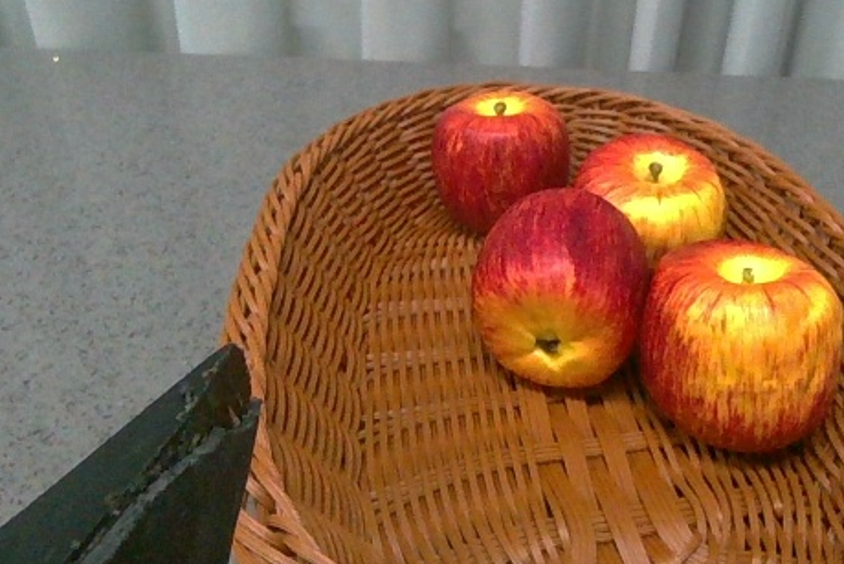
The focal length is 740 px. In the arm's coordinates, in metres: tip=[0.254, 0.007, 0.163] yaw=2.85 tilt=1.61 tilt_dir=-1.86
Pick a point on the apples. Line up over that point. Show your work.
Apples: pixel (560, 285)
Going straight down, the gripper lands: below the picture
Gap right in the picture ≈ 0.024 m
Gap up in the picture ≈ 0.133 m
Picture right, in the arm's axes = (cos(yaw), sin(yaw)) = (cos(2.85), sin(2.85)) = (-0.958, 0.287)
Picture up, in the arm's axes = (-sin(yaw), cos(yaw)) = (-0.287, -0.958)
Move = gap right × picture right + gap up × picture up = 0.024 × (-0.958, 0.287) + 0.133 × (-0.287, -0.958) = (-0.061, -0.121) m
Goal = tip + move = (0.254, 0.007) + (-0.061, -0.121) = (0.193, -0.114) m
Distance to move = √((-0.061)² + (-0.121)²) = 0.136 m
Already lined up (within 0.02 m)? 0.136 ≥ 0.02, so no
